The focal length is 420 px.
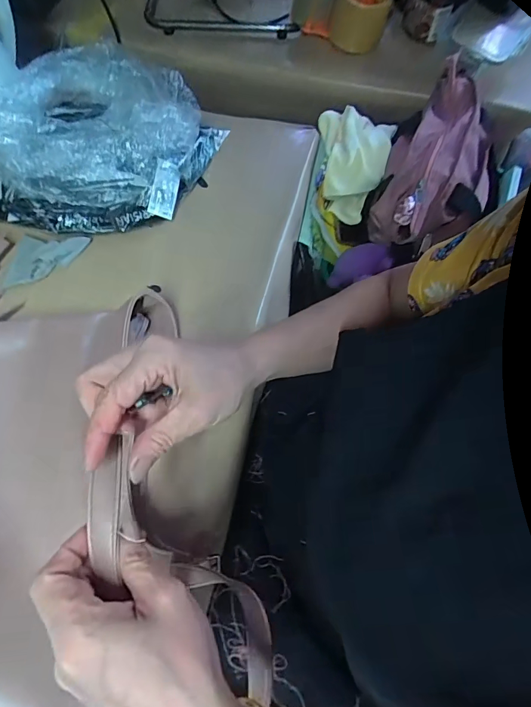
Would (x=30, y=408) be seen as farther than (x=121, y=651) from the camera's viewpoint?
Yes

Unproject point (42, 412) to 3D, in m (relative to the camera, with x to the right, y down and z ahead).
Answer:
(-0.226, 0.060, 0.423)

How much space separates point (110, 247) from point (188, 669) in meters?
0.478

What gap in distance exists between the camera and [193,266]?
59.0cm

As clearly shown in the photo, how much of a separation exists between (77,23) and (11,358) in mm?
692

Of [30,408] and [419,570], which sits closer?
[419,570]

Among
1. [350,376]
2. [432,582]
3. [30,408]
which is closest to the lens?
[432,582]

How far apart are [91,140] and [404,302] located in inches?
15.19

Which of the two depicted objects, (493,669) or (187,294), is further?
(187,294)

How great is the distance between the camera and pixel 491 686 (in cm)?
19.6

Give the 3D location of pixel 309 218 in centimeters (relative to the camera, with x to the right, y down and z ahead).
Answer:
(6.7, -20.3, 62.6)

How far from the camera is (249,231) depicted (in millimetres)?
598

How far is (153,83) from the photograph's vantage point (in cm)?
54.7

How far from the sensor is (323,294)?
0.785 meters

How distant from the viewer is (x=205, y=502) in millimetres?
434

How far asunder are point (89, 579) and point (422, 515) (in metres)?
0.204

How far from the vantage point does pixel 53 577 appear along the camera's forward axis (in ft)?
0.758

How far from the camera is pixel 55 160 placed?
46.8cm

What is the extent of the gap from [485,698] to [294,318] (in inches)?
11.18

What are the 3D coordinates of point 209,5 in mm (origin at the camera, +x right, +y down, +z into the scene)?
(-103, -634, 759)

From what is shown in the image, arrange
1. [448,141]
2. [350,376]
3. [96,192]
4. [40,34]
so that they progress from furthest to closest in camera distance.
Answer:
[40,34]
[448,141]
[96,192]
[350,376]

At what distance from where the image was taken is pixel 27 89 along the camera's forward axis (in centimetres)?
52.9

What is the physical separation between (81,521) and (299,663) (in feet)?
0.835
